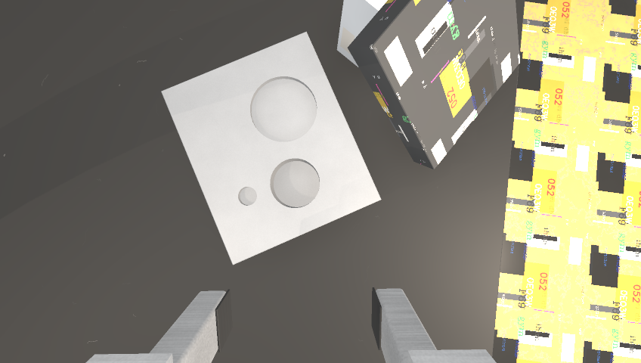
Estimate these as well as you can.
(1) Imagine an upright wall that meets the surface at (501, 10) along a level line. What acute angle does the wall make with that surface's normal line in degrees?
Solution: 41 deg
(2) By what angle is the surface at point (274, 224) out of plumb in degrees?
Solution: 90 deg
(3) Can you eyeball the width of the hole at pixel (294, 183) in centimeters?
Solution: 3.4 centimetres
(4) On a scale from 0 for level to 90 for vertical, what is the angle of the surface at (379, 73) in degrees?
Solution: 90 deg
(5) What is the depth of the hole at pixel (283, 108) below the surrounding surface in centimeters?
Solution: 0.4 centimetres
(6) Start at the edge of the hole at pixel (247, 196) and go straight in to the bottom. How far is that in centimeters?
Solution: 0.4 centimetres
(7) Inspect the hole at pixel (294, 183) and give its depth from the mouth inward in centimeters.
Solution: 1.4 centimetres
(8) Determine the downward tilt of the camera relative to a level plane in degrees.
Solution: 87 deg
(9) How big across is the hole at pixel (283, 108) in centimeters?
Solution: 4.7 centimetres
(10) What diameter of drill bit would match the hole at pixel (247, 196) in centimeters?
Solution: 1.3 centimetres
